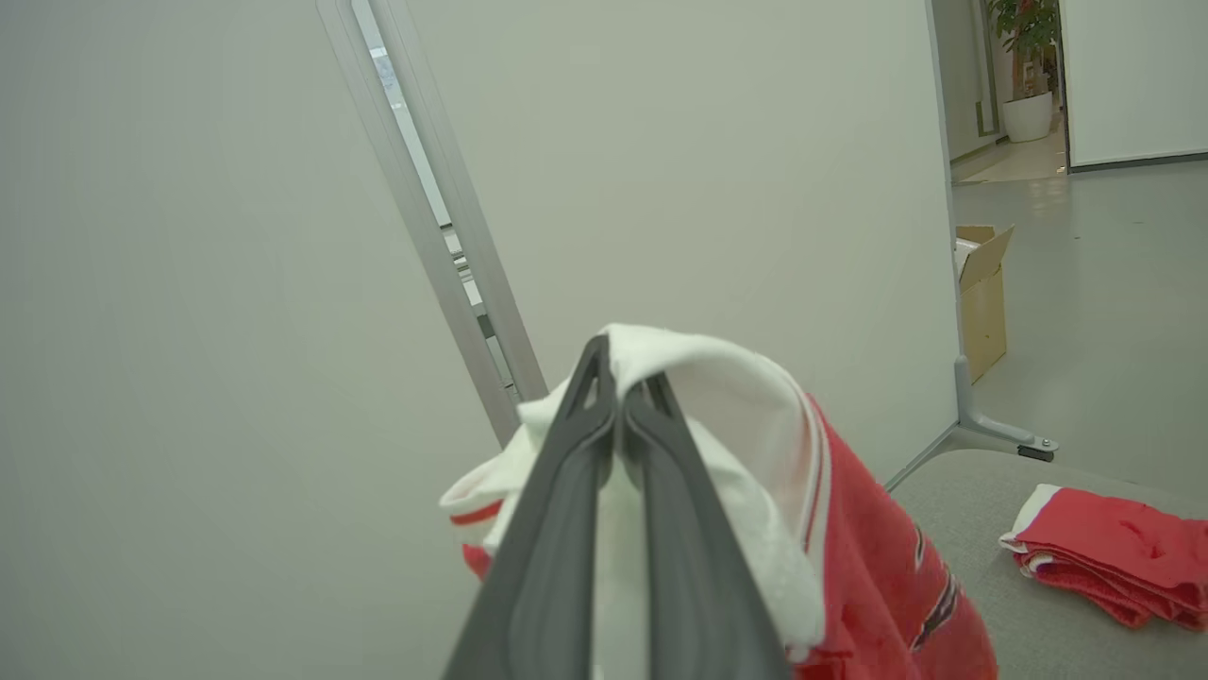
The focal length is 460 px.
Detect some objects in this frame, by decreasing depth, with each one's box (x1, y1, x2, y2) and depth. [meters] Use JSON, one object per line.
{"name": "white partition panel", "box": [377, 0, 958, 481], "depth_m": 0.724}
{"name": "white partition panel", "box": [0, 0, 498, 680], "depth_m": 0.457}

